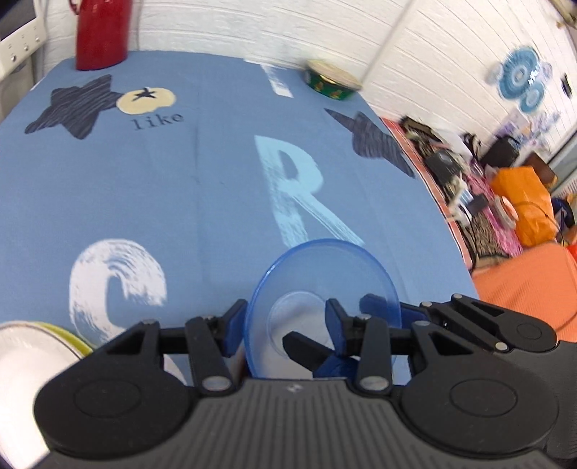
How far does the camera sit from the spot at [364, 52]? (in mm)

The camera is 634 millimeters from the spot at [364, 52].

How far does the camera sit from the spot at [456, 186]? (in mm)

Roughly 784 millimeters from the viewpoint.

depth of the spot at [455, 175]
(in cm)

I'd say 76.1 centimeters.

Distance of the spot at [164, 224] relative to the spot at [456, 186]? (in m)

Roughly 0.870 meters in a straight line.

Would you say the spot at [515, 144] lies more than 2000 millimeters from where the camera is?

no

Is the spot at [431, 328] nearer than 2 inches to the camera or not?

no

